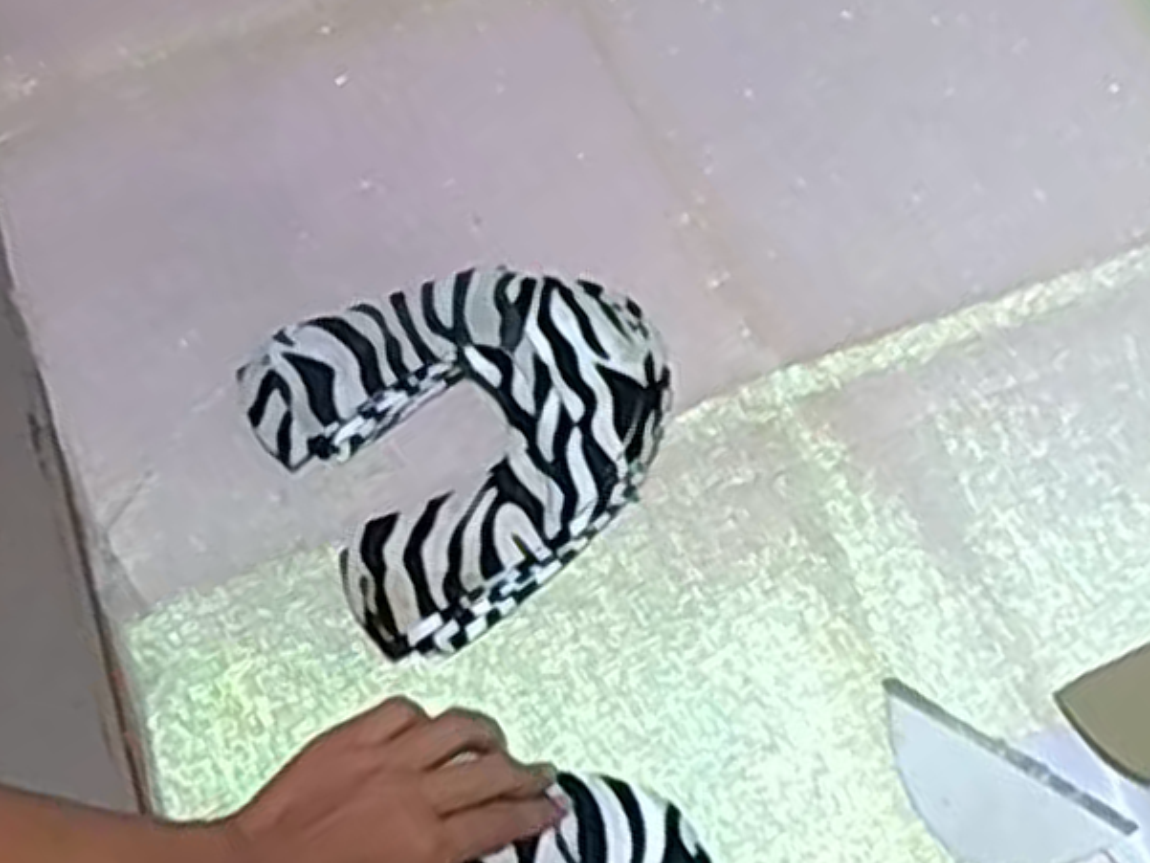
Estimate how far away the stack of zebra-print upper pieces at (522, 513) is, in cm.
66.5
